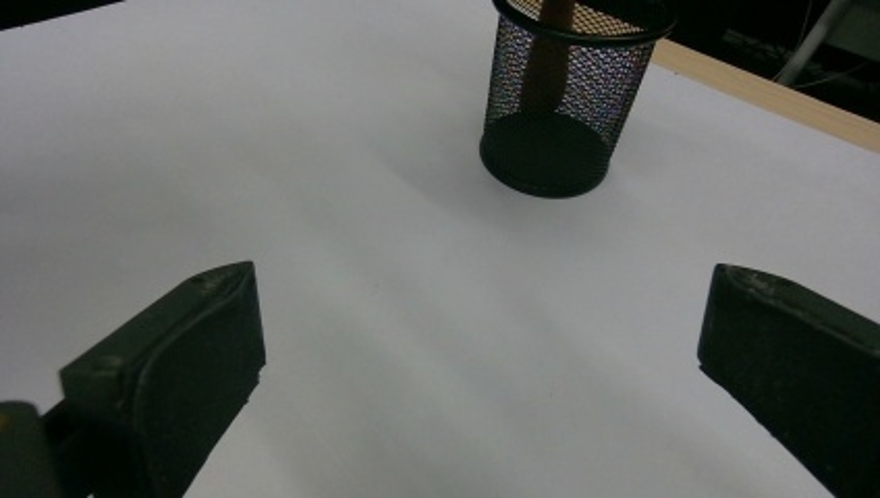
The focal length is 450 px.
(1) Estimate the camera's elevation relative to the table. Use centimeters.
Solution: 18.6 centimeters
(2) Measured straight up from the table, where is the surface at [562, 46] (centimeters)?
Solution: 9.0 centimeters
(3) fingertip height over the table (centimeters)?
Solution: 9.4 centimeters
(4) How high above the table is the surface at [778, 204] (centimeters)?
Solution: 0.0 centimeters
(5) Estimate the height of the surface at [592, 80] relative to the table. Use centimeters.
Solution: 7.4 centimeters
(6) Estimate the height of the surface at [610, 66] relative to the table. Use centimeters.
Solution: 8.1 centimeters
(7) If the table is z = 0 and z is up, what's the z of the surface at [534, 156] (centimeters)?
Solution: 2.6 centimeters
